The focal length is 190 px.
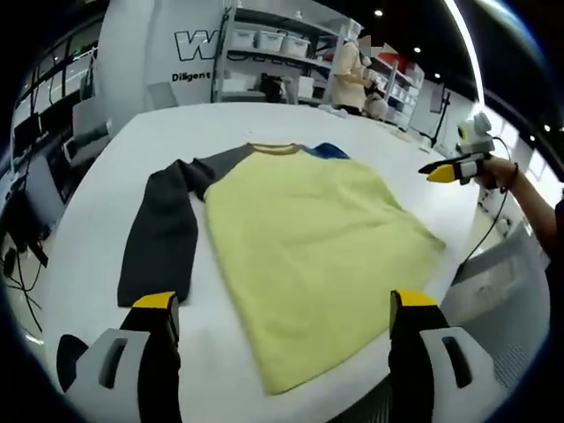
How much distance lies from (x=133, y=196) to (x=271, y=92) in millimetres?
2193

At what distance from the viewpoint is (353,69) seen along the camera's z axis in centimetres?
121.1

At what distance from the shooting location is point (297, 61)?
2079mm

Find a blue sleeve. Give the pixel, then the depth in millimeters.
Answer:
(328,151), 448 millimeters

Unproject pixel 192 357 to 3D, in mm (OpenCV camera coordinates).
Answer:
(-80, 125, 107)

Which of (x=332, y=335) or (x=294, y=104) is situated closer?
(x=332, y=335)

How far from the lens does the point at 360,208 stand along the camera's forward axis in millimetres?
303

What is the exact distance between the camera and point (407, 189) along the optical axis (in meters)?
0.431

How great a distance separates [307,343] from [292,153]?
1.257ft

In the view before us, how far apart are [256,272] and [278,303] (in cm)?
4.0

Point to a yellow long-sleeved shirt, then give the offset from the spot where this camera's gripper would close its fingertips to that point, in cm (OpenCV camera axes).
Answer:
(313, 256), offset (3.5, 0.2, 9.0)

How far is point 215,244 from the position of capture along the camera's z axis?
0.203 m

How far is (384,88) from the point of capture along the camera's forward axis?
254.6cm

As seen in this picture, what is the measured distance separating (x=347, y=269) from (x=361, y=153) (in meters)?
0.466

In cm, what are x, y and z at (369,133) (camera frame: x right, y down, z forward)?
(45.5, -42.2, 88.1)

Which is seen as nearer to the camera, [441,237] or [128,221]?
[128,221]

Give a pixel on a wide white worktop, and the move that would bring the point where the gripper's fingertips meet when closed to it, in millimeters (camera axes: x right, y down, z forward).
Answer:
(397, 150), offset (539, -345, 630)

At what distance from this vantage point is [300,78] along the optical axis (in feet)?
6.649

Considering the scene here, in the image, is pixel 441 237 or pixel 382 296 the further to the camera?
pixel 441 237

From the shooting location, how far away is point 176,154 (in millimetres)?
355
